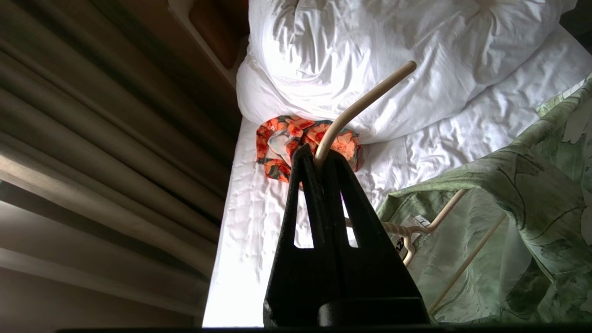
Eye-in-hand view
how much further is the spot at 173,110 than the spot at 83,119 from the cam
A) 0.22 metres
B) 0.45 metres
Answer: B
Can you see whether the spot at 74,130 or the spot at 225,295 is farther from the camera?
A) the spot at 74,130
B) the spot at 225,295
Answer: A
The spot at 547,57 and the spot at 66,210: which of them is farther from the lens?
A) the spot at 66,210
B) the spot at 547,57
Answer: A
